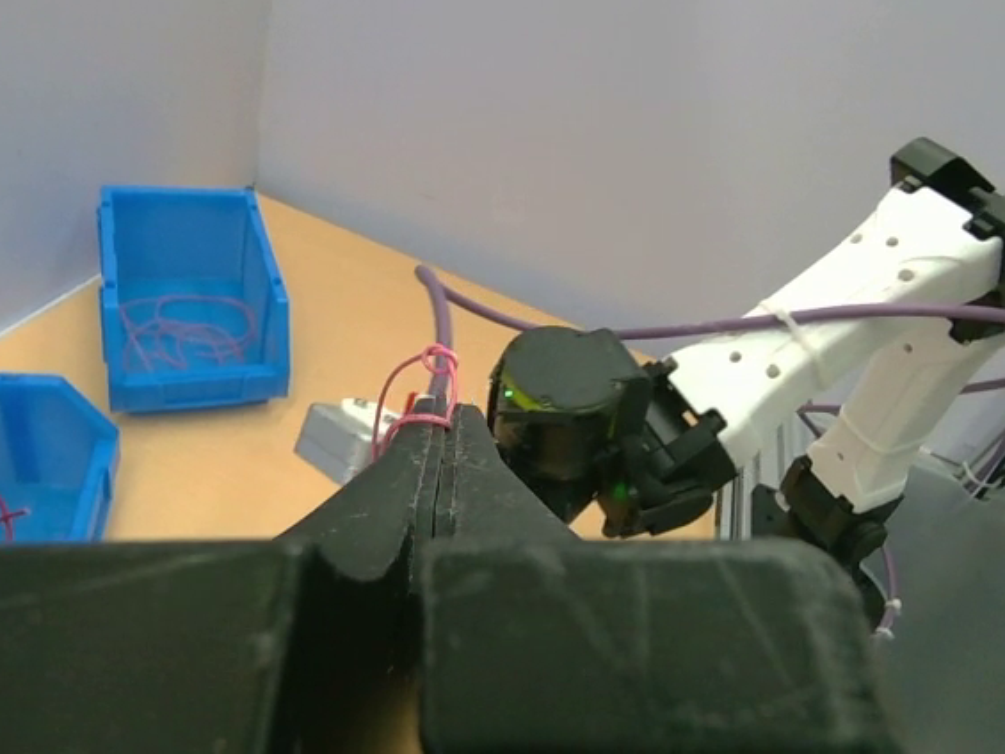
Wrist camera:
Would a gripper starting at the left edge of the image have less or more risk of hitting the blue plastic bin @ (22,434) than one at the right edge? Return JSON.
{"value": "more"}
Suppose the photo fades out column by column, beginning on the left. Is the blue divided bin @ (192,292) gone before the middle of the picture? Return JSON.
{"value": "yes"}
